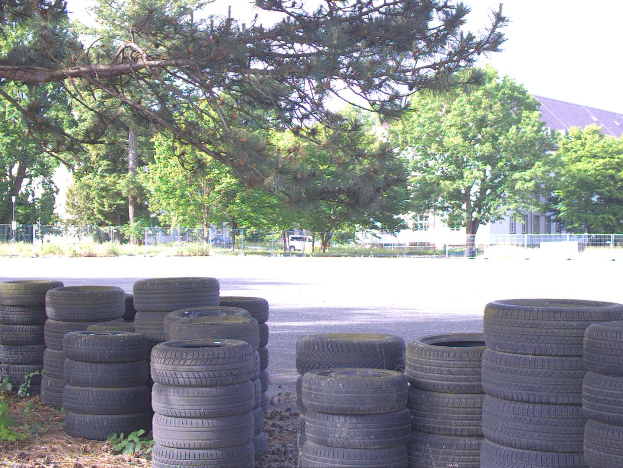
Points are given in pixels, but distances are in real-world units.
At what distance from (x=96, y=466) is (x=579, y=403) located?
364 centimetres

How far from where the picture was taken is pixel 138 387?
9.38 metres

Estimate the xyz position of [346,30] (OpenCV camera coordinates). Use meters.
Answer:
(0.28, -1.63, 10.75)

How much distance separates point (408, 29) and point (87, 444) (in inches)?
183

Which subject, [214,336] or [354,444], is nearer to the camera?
[354,444]

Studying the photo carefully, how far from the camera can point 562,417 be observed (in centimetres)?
647

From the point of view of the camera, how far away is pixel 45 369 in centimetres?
1132

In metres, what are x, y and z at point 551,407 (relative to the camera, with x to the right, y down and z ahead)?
(1.16, 0.84, 6.48)

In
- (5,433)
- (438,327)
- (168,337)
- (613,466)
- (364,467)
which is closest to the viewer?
(613,466)

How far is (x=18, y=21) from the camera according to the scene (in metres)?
12.0

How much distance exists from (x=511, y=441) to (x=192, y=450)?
2197 millimetres

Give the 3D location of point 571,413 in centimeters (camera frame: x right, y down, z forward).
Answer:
(126, 86, 644)

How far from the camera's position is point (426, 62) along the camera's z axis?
987cm

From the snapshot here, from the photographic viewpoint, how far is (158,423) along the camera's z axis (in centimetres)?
957

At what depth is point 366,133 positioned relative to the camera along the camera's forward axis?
34.3ft

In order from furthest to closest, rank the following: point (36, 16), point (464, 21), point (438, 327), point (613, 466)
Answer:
point (438, 327)
point (36, 16)
point (464, 21)
point (613, 466)

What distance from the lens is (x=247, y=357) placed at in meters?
8.01

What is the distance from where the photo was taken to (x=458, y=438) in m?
7.06

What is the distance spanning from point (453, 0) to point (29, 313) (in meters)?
4.45

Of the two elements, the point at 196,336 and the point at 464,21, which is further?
the point at 464,21

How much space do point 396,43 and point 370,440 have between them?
4.93 metres

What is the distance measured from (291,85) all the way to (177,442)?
3.08 metres
